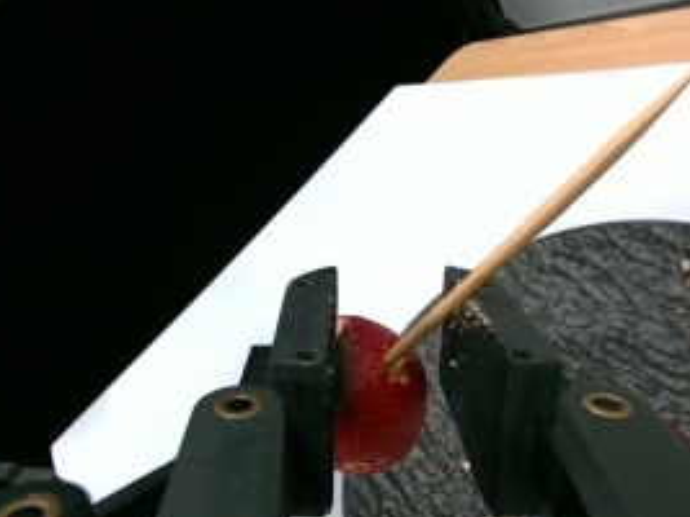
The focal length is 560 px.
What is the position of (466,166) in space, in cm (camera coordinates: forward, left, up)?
(42.5, -9.2, 6.9)

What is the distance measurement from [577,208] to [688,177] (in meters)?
0.057

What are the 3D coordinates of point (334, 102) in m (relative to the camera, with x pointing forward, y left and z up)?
(1.267, 0.023, 0.352)

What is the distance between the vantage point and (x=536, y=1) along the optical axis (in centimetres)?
151.2

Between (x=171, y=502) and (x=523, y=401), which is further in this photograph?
(x=523, y=401)

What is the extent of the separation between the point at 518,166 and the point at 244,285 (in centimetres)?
25.9

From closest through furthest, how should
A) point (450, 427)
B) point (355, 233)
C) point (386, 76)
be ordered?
point (450, 427) < point (355, 233) < point (386, 76)

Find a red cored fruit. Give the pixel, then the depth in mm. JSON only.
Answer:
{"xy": [383, 404], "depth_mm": 90}

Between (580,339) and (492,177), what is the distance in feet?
0.573

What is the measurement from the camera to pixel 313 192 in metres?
0.558

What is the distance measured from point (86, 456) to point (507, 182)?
0.404 metres

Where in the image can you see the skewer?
(562, 202)

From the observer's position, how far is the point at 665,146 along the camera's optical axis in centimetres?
31.5

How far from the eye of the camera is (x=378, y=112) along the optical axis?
1.937 feet

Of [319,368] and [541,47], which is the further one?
[541,47]

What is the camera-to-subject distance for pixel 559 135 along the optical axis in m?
0.382

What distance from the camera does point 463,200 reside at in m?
0.400

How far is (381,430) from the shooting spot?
0.090m

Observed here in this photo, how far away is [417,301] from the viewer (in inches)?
13.95
